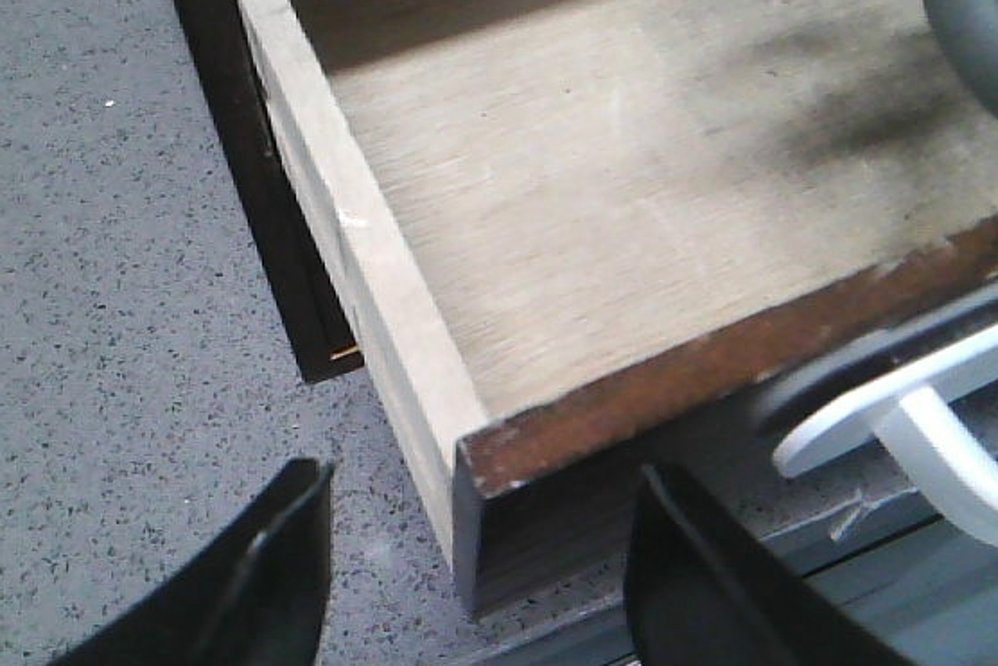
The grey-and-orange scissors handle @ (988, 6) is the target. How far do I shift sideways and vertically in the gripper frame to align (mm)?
94 millimetres to the right, 60 millimetres up
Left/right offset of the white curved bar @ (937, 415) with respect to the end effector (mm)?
77 millimetres to the right
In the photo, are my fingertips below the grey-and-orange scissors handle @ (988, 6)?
yes
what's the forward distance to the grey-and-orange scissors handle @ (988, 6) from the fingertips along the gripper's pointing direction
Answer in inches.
2.9 inches
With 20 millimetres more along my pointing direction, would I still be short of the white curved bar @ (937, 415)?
yes
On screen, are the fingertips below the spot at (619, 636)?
no
